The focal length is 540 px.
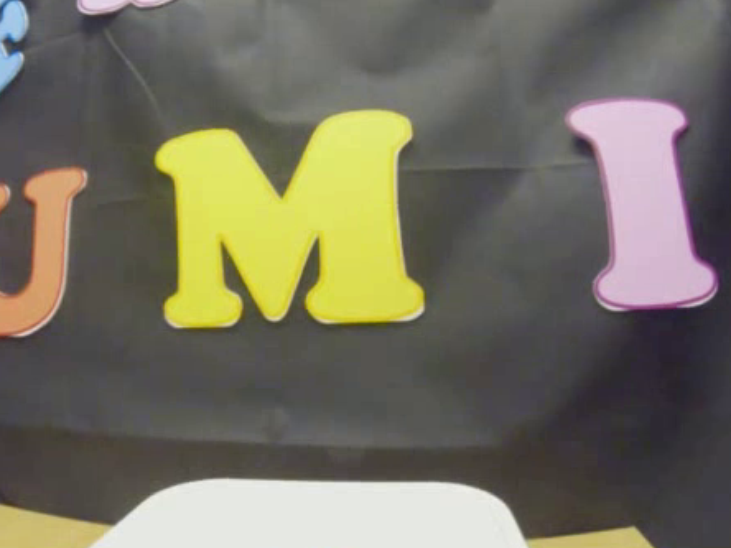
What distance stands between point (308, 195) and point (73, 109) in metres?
0.447

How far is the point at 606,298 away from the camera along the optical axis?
1.923 ft

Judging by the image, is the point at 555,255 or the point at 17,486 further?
the point at 17,486

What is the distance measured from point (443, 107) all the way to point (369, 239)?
0.723ft

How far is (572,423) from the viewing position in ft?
1.973

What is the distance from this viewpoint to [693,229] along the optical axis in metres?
0.564

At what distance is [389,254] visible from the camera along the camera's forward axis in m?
0.645

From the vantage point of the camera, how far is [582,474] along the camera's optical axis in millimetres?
603

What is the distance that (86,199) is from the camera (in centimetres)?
70.7

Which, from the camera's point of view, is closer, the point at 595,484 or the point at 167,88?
the point at 595,484

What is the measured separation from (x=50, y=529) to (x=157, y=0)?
1.004 meters

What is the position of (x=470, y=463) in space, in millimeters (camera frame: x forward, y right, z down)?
(621, 139, 269)

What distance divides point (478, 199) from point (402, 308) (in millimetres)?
179

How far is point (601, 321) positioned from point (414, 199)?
0.932 feet

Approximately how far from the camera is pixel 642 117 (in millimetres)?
584

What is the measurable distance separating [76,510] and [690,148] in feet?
3.590

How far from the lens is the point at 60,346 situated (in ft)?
2.264

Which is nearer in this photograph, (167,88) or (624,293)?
(624,293)

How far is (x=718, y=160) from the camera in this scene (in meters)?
0.559

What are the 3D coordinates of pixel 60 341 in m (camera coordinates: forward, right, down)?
(0.691, -0.459, 0.104)

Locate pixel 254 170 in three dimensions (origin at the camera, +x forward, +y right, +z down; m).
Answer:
(0.668, -0.142, -0.157)
